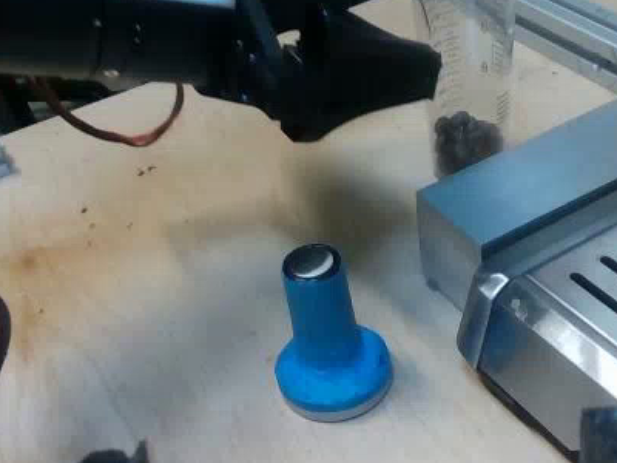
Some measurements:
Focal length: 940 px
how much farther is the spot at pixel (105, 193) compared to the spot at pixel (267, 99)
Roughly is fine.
190 mm
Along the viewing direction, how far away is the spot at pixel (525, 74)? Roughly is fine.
595 mm
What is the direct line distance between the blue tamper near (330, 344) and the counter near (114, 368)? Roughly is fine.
116 mm
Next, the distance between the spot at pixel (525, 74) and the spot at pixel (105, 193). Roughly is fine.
268 mm
